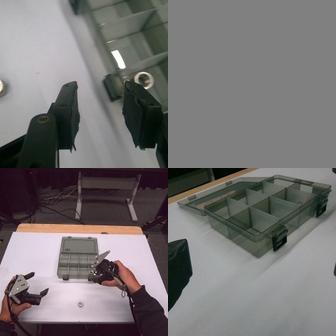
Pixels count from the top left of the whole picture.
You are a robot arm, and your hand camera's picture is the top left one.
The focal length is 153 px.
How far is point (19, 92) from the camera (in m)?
0.17
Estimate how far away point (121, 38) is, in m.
0.19
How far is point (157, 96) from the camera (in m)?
0.18
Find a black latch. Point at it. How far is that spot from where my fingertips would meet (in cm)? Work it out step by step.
Where the fingertips would meet: at (99, 92), depth ~ 11.2 cm
Black latch: at (111, 86), depth ~ 15.0 cm
Ahead = object depth - fingertip depth = 15.0 - 11.2 = 3.8 cm
Right of the fingertips ~ 1.4 cm
Down from the fingertips ~ -0.4 cm
Distance = sqrt(ahead**2 + right**2 + down**2) = sqrt(3.8**2 + 1.4**2 + (-0.4)**2) = 4.1 cm
